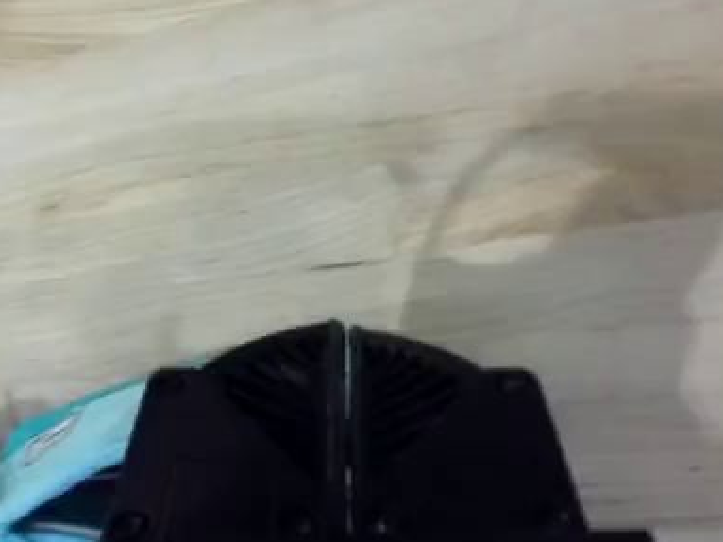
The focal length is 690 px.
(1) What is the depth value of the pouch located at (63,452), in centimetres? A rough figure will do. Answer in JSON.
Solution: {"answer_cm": 29}
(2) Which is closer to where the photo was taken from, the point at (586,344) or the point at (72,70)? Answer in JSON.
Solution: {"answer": "point at (586,344)"}
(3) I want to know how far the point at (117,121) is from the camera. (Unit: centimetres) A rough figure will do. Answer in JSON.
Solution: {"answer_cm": 38}
